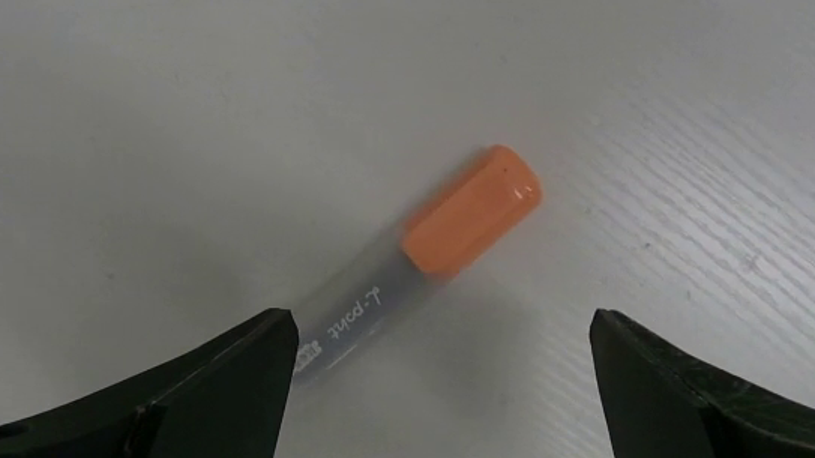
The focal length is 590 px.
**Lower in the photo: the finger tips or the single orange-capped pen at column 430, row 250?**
the finger tips

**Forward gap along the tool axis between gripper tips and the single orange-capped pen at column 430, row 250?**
3.2cm

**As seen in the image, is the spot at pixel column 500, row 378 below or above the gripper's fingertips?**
below

